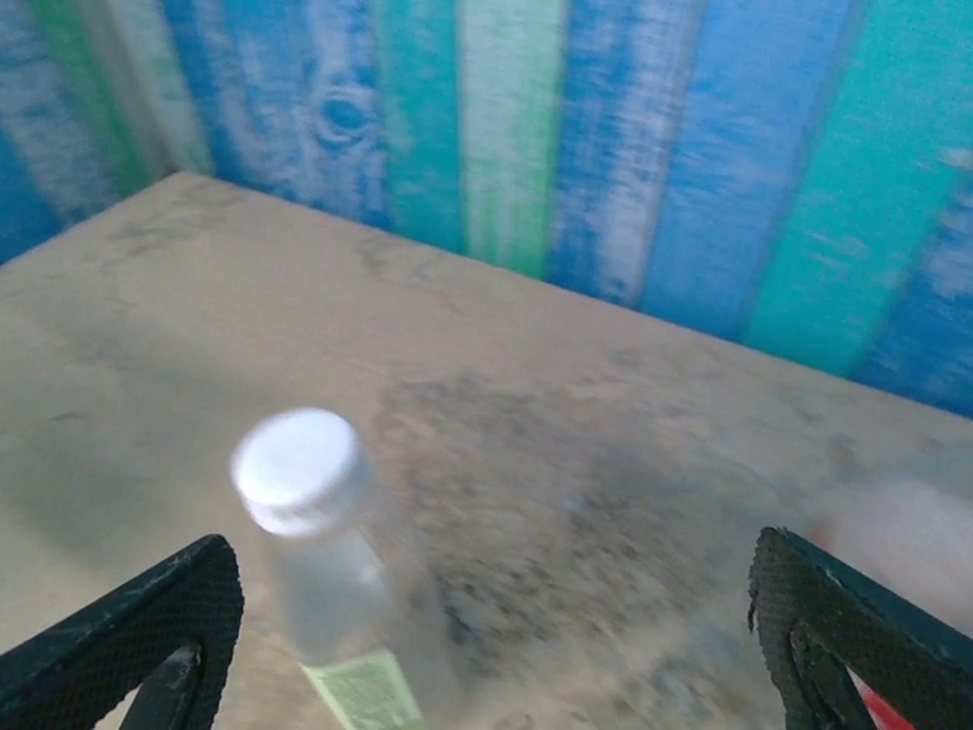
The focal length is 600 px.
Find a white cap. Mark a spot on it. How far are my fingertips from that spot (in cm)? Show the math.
Where the fingertips would meet: at (495, 564), depth ≈ 9.6 cm
White cap: at (298, 467), depth ≈ 18.2 cm
Ahead = object depth - fingertip depth = 18.2 - 9.6 = 8.6 cm
Right of the fingertips ≈ -5.9 cm
Down from the fingertips ≈ 0.0 cm
Straight-line distance = √(ahead² + right² + down²) = √(8.6² + (-5.9)² + 0.0²) = 10.4 cm
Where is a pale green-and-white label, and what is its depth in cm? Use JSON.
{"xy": [367, 692], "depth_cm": 24.0}
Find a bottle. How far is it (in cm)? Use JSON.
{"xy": [353, 584], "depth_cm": 20.0}
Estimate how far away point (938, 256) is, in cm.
41.0
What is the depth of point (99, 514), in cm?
40.5
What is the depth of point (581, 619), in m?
0.349
